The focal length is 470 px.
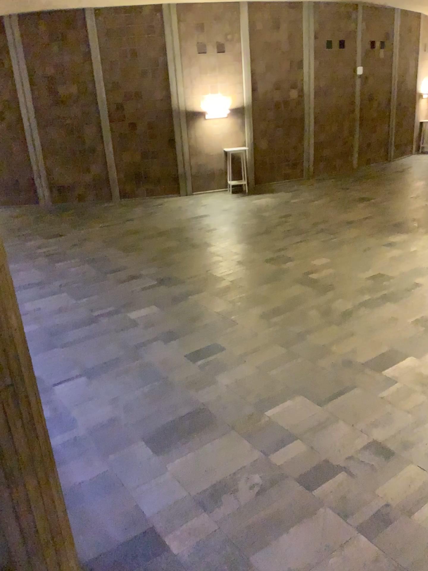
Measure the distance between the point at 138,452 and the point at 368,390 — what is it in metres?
1.92

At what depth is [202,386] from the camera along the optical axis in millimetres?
4176

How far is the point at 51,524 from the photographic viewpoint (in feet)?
6.95

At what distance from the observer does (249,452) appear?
11.0 feet

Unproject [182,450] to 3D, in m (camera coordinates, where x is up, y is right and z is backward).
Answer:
(-1.23, -0.22, -3.41)

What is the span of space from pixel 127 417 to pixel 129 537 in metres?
1.20

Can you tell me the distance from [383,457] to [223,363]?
170 cm

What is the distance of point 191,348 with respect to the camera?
15.6 feet

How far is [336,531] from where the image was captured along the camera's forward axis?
2.67 meters

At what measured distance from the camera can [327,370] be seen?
4262 millimetres

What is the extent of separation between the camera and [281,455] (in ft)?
10.8

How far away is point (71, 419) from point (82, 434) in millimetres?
243

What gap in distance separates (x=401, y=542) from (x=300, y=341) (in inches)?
91.6

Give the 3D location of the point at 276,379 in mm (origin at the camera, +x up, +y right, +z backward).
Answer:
(-880, 559, -4176)

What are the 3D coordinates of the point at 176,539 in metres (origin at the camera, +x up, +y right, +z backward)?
(-1.47, -0.21, -2.67)

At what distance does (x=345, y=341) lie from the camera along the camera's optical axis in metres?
4.72

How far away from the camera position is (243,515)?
9.28ft
